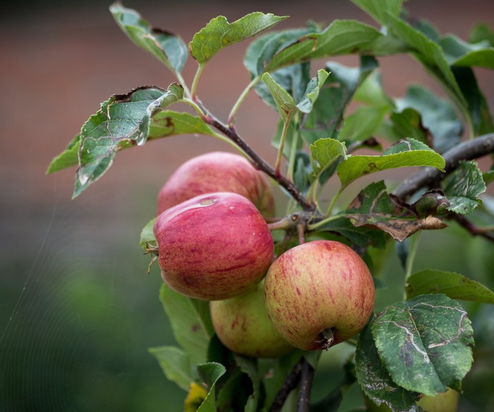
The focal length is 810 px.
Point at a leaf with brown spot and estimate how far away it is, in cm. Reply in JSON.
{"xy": [388, 213], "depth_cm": 48.5}
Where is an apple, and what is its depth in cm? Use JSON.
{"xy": [213, 245], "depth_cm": 46.1}
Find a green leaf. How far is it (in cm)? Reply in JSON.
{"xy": [327, 44], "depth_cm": 54.5}
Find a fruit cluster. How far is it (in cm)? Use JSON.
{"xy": [246, 267], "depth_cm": 46.8}
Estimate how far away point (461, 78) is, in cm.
61.8
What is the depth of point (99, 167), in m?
0.432
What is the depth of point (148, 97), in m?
0.460
